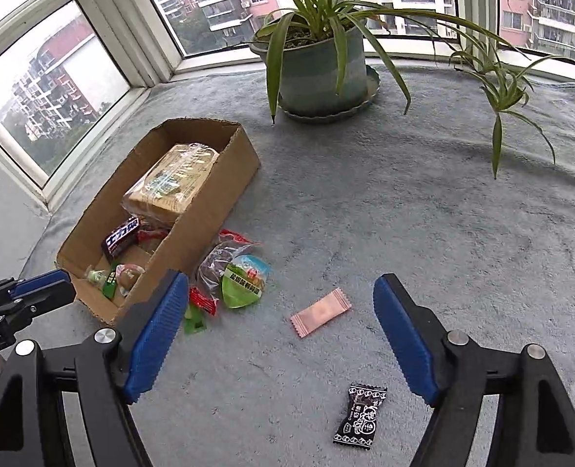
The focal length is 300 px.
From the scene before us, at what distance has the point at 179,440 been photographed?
21.1 centimetres

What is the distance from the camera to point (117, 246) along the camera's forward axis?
327 millimetres

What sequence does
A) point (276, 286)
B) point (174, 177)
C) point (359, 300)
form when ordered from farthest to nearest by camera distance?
point (174, 177)
point (276, 286)
point (359, 300)

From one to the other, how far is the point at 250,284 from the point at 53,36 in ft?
2.237

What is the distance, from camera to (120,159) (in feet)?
1.607

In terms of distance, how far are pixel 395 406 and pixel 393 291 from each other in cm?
14.9

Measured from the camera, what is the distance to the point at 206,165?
0.998 ft

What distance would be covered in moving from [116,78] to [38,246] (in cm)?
44.3

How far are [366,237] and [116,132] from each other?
590 millimetres

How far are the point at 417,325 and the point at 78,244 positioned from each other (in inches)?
15.31

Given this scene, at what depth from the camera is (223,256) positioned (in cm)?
27.2

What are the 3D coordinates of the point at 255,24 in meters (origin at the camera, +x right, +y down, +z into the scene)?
(-0.061, -0.407, 0.485)

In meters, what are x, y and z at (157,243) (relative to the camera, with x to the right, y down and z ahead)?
(-0.155, 0.015, 0.337)

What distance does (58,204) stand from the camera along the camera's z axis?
1.602 ft

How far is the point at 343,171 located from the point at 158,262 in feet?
0.687

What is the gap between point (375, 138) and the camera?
0.327 meters

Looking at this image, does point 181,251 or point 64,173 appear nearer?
point 181,251

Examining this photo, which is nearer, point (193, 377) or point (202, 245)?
point (193, 377)

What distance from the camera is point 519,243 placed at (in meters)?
0.212

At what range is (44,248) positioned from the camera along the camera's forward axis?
0.429 m

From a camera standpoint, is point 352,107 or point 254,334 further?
point 352,107

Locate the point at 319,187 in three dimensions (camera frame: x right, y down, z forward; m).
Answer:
(0.034, -0.049, 0.314)

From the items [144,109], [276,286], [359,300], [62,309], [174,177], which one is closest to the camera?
[359,300]
